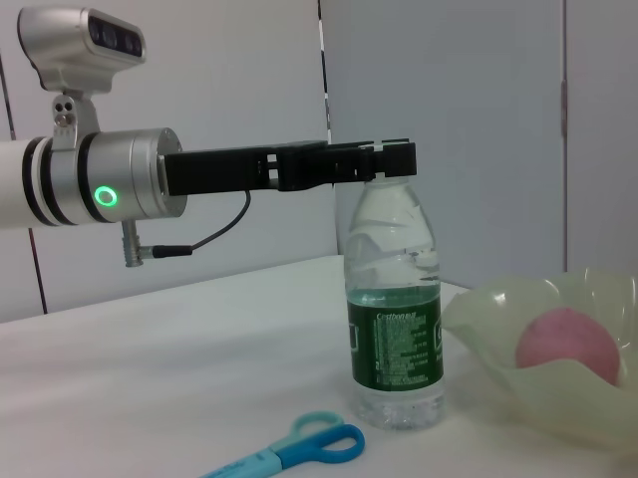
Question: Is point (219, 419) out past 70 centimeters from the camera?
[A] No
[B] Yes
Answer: A

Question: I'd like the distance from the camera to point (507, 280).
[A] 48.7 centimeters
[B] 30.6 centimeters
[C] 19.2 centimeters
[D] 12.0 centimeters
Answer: A

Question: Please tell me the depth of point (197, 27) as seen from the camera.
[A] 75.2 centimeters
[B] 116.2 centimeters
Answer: A

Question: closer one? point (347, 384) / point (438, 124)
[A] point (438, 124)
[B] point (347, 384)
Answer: B

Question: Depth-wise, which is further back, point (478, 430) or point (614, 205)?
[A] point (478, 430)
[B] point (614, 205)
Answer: B

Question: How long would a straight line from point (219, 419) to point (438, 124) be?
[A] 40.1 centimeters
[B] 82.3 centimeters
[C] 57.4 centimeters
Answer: A

